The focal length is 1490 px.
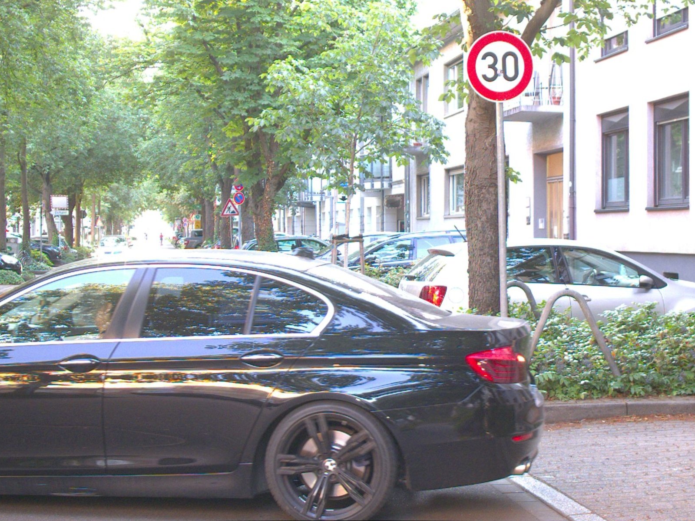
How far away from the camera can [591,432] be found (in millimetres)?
11544

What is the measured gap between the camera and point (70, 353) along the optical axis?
7853 mm

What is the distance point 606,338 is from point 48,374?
6.34 m

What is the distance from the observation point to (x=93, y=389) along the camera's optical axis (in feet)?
25.4

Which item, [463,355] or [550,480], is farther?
[550,480]

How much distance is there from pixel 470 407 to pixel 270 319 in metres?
1.16

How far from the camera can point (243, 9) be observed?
38.2 metres

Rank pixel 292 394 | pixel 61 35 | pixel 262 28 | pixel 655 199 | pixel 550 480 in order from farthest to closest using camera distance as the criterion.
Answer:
pixel 262 28, pixel 61 35, pixel 655 199, pixel 550 480, pixel 292 394

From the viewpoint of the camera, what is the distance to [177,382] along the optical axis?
25.2ft

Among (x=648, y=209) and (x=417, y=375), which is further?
(x=648, y=209)

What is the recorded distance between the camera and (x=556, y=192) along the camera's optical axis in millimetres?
35475

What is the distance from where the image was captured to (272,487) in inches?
303

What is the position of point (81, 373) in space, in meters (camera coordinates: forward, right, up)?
(7.76, -1.39, -0.59)

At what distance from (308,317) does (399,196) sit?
49520 mm

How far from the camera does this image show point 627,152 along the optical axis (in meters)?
30.0

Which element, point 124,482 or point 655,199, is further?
point 655,199

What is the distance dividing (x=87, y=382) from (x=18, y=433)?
1.59 feet

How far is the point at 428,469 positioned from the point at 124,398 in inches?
63.5

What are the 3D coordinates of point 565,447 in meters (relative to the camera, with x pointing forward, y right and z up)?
(10.94, 1.60, -1.37)

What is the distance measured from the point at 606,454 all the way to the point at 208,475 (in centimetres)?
372

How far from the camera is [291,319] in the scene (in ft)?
25.8

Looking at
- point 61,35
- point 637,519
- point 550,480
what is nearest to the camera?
point 637,519

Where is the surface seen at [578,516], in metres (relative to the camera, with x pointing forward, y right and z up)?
(8.22, 1.28, -1.40)
